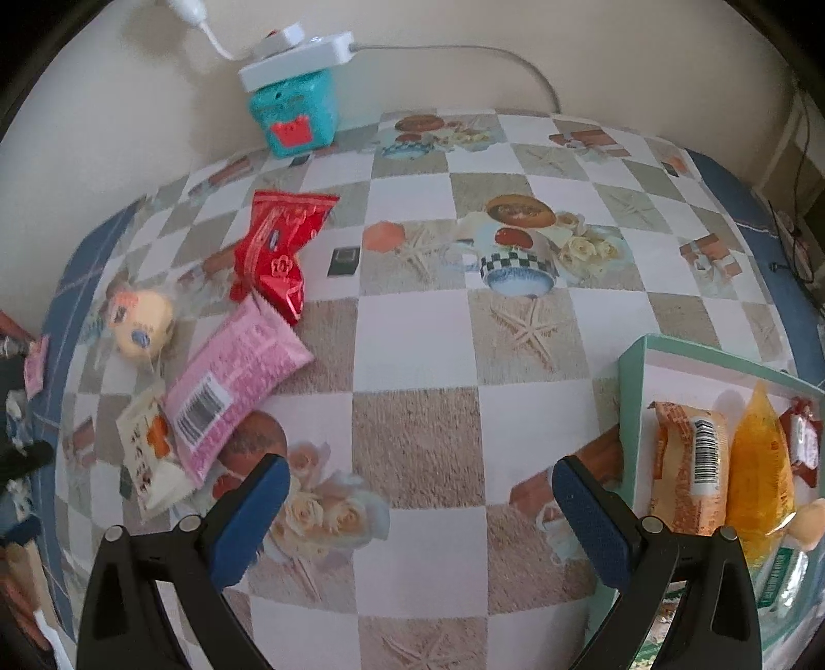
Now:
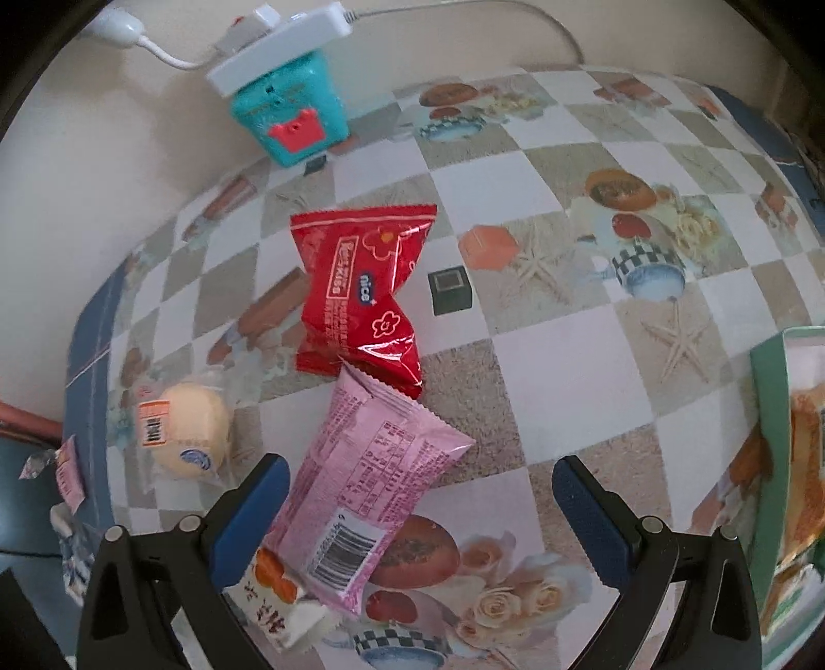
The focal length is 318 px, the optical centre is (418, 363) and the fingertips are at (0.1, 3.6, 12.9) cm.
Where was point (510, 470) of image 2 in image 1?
[339, 392]
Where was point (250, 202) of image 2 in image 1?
[244, 179]
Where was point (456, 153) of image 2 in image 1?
[396, 169]
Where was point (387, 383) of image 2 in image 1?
[273, 307]
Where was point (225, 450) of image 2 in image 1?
[162, 340]
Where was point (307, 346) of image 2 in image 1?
[237, 279]
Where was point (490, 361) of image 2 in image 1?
[352, 312]
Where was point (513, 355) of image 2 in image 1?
[372, 312]
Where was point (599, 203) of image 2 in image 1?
[492, 218]
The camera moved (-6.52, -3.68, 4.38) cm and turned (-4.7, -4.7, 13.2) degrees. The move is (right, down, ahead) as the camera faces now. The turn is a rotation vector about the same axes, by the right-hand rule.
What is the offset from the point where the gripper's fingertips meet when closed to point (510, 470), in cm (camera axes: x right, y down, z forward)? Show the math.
In image 1: (339, 392)
Lens distortion: small
Corrected for the turn = (339, 392) rotated by (4.7, 4.7, -13.2) degrees = (372, 380)
Disparity in x = 372 - 510 = -138 px
Pixels from centre = 372 - 418 = -46 px
Depth = (focal length * move right - pixels from centre * move ahead) / disparity = (318 * (-6.52) - (-46) * 4.38) / (-138) = (-2073.36 - (-201.48)) / (-138) = -1871.88 / (-138) = 13.6 cm
Right of the camera ≈ 4.2 cm
Down from the camera ≈ 4.9 cm
From the fingertips = (right, down, depth) - fingertips = (4.2, 4.9, 13.6) - (0.1, 3.6, 12.9) = (4.1, 1.3, 0.7) cm
Would the fingertips close on that exact spot? maybe
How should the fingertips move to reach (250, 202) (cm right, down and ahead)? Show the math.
In image 1: (244, 179)
Lens distortion: too large to triangulate
Estimated depth ≈ 22.3 cm
Right of the camera ≈ -14.6 cm
Down from the camera ≈ -14.0 cm
From the fingertips = (right, down, depth) - fingertips = (-14.6, -14.0, 22.3) - (0.1, 3.6, 12.9) = (-14.7, -17.6, 9.4) cm
Would the fingertips close on that exact spot? no
